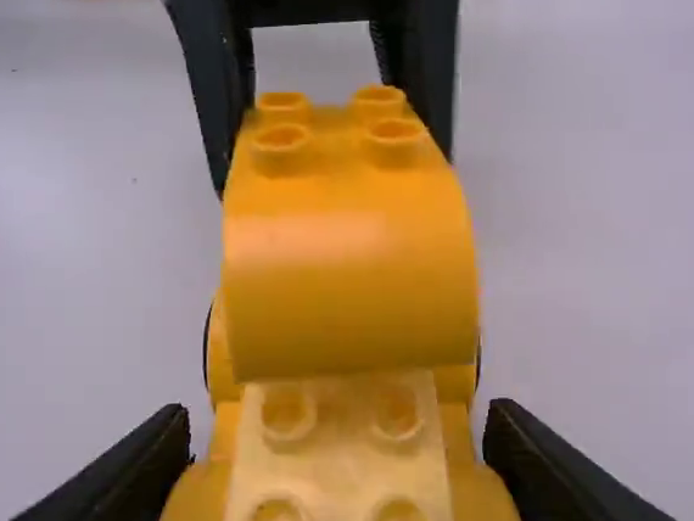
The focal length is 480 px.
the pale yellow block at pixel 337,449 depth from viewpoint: 61 millimeters
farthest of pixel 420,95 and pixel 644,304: pixel 644,304
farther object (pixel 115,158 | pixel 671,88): pixel 671,88
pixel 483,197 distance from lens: 183 millimeters
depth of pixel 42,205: 182 millimeters
